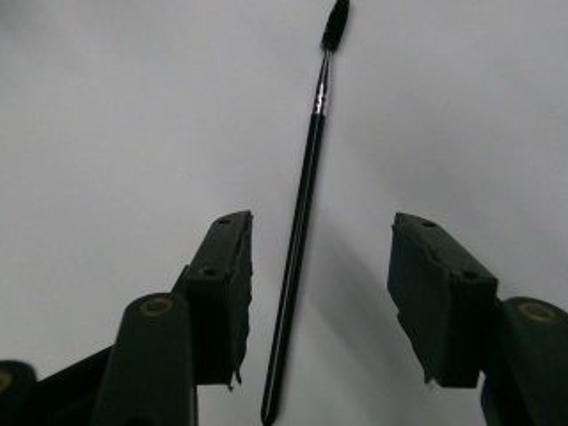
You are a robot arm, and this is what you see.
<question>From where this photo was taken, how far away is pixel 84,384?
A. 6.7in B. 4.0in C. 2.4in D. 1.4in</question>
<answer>C</answer>
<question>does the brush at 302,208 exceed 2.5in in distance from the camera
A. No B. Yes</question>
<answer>B</answer>
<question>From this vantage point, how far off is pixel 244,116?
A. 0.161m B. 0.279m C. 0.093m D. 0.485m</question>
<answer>A</answer>
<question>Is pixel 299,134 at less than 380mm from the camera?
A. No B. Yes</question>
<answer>B</answer>
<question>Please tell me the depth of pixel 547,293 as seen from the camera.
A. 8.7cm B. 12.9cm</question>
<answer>B</answer>
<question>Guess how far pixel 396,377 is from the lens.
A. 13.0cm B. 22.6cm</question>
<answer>A</answer>
